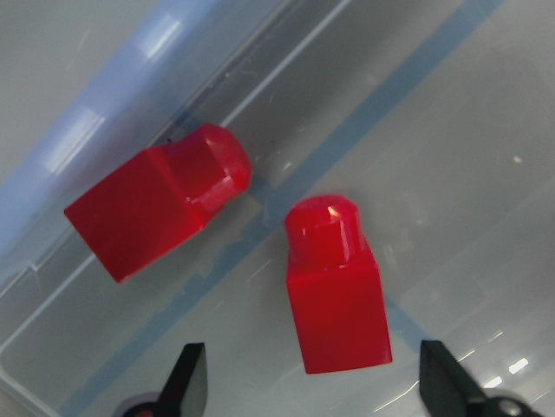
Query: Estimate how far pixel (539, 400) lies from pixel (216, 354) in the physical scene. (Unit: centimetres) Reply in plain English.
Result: ~14.9 cm
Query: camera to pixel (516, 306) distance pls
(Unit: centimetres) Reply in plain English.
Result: Maybe 17.0 cm.
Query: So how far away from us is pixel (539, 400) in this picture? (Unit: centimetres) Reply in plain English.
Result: Pixel (539, 400) sits about 18.2 cm away.
